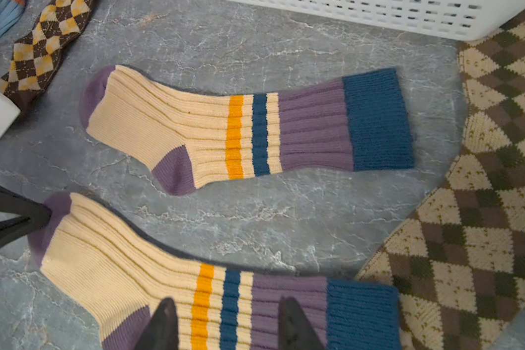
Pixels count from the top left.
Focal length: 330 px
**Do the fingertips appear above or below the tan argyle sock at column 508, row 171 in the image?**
below

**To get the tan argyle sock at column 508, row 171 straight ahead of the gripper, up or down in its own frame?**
down

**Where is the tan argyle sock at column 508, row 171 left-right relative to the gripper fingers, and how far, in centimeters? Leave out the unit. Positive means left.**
-18

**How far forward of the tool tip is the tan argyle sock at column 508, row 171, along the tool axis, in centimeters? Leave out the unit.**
12

